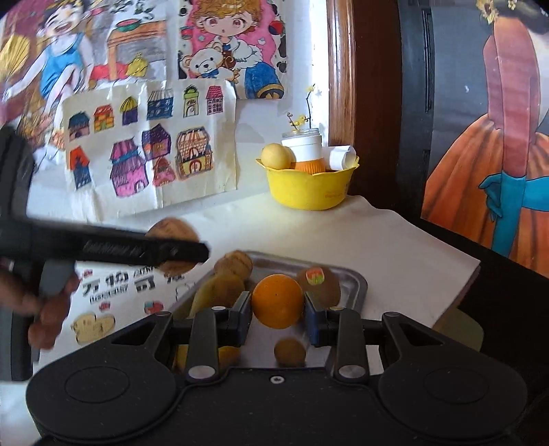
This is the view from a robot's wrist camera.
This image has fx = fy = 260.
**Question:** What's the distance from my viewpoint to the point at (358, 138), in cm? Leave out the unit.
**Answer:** 55.4

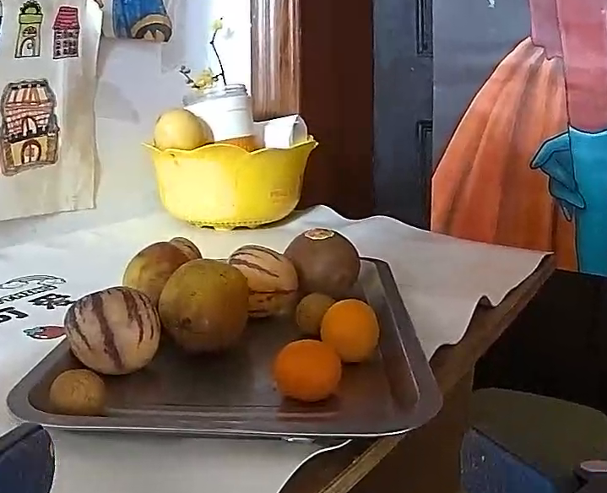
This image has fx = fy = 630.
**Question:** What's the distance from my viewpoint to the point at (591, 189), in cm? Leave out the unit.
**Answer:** 87.3

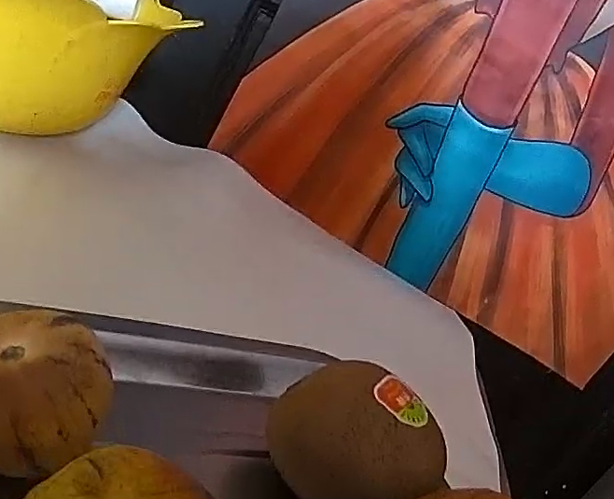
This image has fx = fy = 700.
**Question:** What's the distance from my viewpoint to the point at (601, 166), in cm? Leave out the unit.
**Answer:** 78.5

